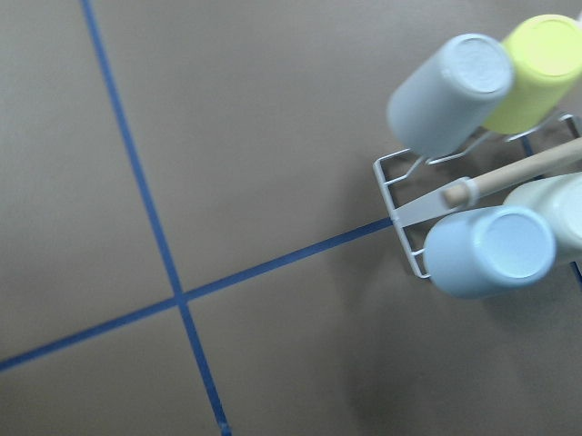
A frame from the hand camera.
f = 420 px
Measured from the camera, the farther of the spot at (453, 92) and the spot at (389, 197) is the spot at (389, 197).
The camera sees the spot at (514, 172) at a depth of 278 millimeters.
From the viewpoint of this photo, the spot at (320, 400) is 429 millimeters away.
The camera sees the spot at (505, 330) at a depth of 442 millimeters.
